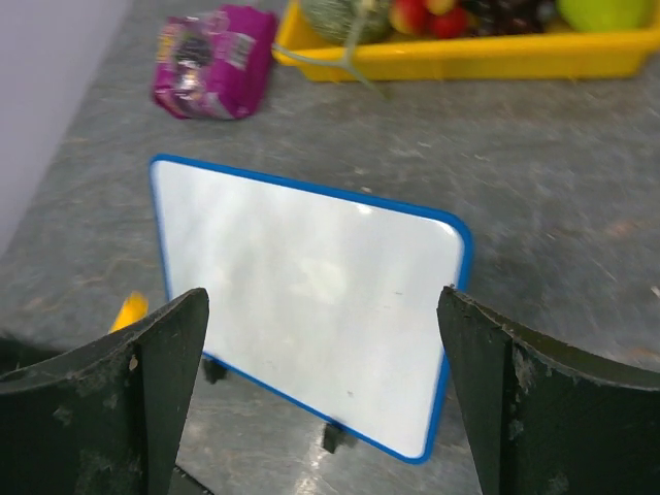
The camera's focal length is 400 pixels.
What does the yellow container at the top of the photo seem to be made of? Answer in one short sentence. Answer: It seems to be made of plastic.
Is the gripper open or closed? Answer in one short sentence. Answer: The gripper is open.
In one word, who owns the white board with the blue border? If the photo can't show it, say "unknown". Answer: Unknown
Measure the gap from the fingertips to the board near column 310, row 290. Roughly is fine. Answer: Close to 17 cm.
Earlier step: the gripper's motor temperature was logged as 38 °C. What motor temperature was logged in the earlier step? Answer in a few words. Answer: 38 °C
